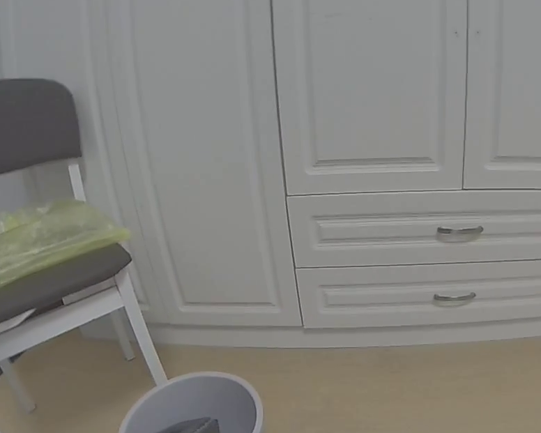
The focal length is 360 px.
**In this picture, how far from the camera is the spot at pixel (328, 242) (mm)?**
844 mm, roughly.

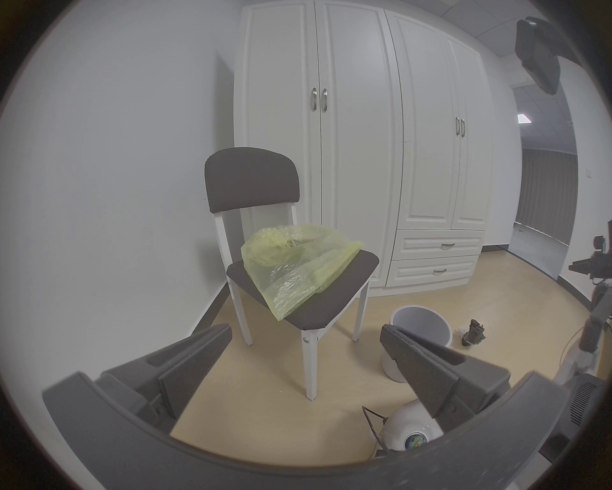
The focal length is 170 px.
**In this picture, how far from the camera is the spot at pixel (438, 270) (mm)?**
896 mm, roughly.

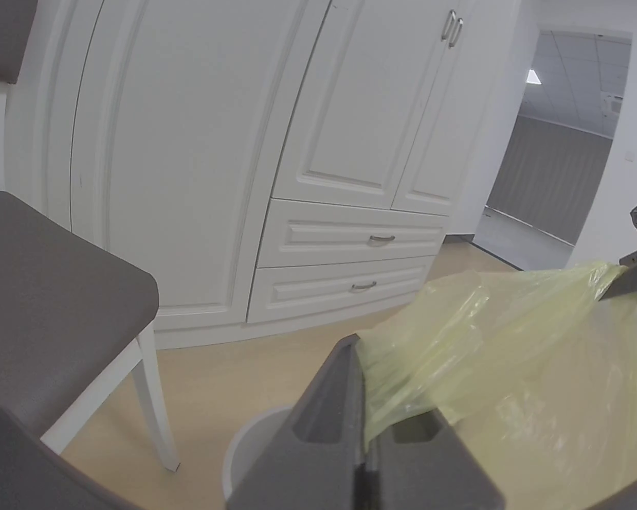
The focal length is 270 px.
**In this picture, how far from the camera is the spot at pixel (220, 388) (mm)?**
633 mm, roughly.

